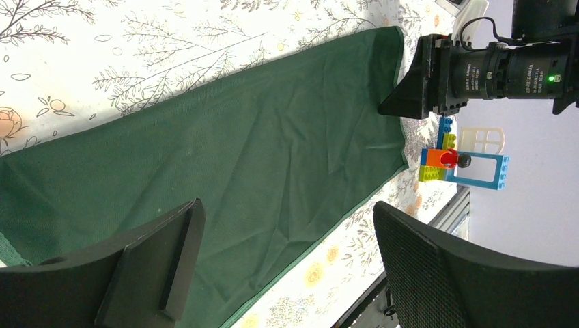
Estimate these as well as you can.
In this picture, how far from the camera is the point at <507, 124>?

about 65.0 cm

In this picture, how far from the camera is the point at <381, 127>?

about 45.2 cm

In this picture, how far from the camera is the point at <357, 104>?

about 40.7 cm

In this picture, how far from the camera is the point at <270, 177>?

about 32.4 cm

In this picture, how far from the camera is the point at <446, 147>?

about 58.7 cm

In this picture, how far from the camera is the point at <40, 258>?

about 19.9 cm

